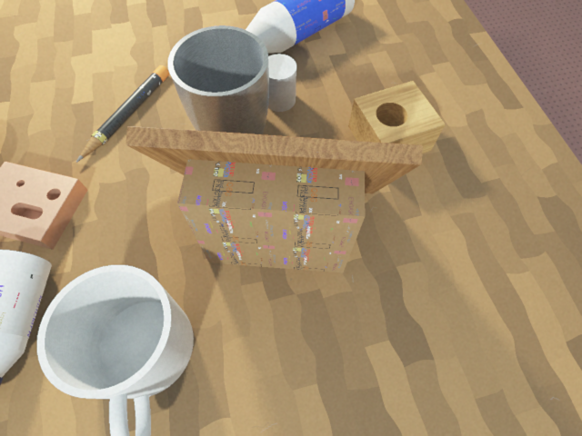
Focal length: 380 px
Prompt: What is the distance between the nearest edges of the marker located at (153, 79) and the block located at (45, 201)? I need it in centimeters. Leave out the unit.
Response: 2.3

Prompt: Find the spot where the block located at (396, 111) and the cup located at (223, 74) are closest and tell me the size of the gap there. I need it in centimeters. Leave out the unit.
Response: 8.3

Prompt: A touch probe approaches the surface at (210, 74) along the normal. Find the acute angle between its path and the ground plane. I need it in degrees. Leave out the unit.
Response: 5

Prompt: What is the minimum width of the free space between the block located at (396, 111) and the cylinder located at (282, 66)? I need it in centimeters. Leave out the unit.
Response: 6.6

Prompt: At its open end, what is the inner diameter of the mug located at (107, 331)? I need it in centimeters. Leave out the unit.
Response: 7.4

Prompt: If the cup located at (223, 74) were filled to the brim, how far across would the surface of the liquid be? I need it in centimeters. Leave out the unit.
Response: 7.8

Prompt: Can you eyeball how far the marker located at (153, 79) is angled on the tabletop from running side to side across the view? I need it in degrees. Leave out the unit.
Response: 62

